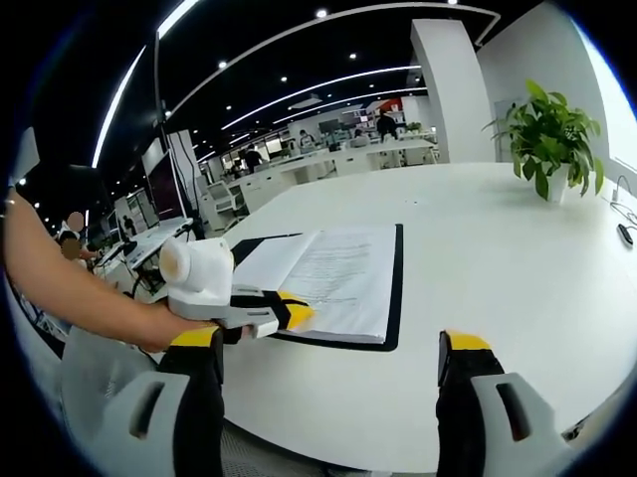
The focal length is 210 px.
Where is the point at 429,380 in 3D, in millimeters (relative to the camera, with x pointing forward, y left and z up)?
(159, -102, -138)

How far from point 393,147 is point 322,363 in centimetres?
257.0

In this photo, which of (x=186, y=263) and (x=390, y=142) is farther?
(x=390, y=142)

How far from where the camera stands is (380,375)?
7.20 inches

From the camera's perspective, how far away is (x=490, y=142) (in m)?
1.920

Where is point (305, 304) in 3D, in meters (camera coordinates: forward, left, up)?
(0.281, 0.031, -0.086)

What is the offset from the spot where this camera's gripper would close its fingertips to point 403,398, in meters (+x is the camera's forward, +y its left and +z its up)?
(0.026, -0.070, -0.089)

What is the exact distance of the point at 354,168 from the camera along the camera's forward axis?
2389 mm

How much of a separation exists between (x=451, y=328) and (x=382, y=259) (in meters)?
0.169

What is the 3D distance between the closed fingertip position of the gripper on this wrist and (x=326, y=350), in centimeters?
12.6

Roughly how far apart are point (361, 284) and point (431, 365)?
0.512 ft

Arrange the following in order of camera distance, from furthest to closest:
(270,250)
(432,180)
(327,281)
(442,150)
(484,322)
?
(442,150) → (432,180) → (270,250) → (327,281) → (484,322)

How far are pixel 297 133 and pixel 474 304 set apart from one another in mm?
6169

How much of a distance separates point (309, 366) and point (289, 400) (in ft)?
0.166

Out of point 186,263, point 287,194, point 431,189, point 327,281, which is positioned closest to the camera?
point 186,263

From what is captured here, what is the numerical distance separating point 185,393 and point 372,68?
18.475ft

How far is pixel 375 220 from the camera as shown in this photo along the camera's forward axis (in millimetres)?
519

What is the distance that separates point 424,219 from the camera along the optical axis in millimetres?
457

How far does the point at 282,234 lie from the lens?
1.968ft

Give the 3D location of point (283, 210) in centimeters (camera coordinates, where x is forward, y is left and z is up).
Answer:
(83.6, 17.9, 13.3)

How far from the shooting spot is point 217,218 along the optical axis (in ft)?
10.472

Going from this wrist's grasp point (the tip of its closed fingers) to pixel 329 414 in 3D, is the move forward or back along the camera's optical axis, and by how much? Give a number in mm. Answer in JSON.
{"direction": "forward", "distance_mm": 30}

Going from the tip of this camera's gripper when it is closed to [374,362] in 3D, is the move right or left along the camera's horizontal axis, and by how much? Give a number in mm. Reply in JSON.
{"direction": "right", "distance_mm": 48}

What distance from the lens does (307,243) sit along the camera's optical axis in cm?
47.2

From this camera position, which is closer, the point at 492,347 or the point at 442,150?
the point at 492,347

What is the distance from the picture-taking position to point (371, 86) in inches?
194.58

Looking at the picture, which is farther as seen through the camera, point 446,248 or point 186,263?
point 446,248
